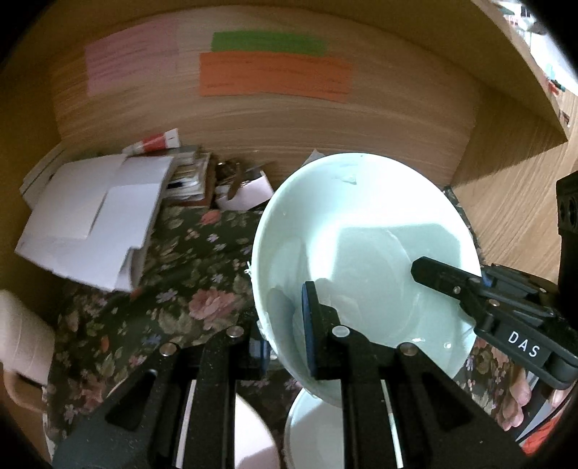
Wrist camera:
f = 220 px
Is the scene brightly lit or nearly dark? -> Brightly lit
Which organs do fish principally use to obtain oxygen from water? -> Fish principally use gills to obtain oxygen from water.
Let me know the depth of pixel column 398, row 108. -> Approximately 285 millimetres
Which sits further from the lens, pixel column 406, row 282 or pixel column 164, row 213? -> Pixel column 164, row 213
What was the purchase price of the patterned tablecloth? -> The photo cannot show that.
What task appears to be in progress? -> Handling a bowl with a gripper
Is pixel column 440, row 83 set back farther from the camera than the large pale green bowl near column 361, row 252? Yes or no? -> Yes
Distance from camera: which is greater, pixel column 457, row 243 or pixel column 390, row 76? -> Pixel column 390, row 76
